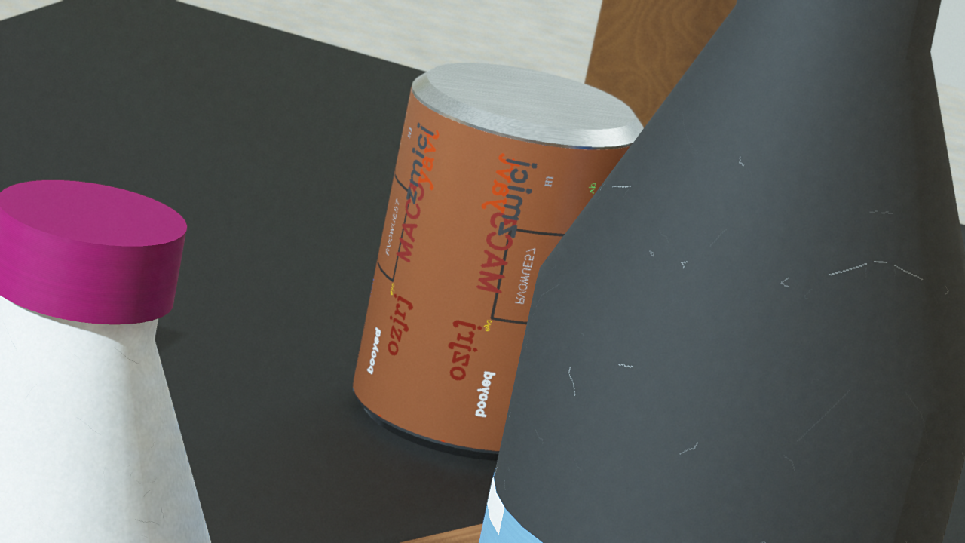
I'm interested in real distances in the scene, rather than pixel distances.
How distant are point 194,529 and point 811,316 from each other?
0.106m

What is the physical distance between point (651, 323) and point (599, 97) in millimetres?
469

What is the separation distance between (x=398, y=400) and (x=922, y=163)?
0.459 meters

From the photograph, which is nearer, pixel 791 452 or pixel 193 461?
pixel 791 452

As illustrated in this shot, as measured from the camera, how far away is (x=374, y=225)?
1105 mm

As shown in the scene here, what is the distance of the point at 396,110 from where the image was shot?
1.270 metres

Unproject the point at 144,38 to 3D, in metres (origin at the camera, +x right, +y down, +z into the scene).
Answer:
(-0.153, -0.105, 1.300)

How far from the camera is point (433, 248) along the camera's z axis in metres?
0.881

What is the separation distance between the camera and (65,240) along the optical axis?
44.0cm

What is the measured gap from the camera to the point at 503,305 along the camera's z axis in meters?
0.880

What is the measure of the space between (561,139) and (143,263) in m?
0.429

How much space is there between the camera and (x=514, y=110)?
34.47 inches

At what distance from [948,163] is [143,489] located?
139 millimetres

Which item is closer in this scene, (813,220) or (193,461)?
(813,220)

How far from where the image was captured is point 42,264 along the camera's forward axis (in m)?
0.442

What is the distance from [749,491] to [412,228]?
44.8cm

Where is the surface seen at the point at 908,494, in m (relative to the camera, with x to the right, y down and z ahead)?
(0.067, 0.035, 0.455)

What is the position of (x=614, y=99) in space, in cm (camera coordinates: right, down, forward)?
(4.2, -5.4, 91.2)

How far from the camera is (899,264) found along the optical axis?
448mm

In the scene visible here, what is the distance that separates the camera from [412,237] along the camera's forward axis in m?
0.887
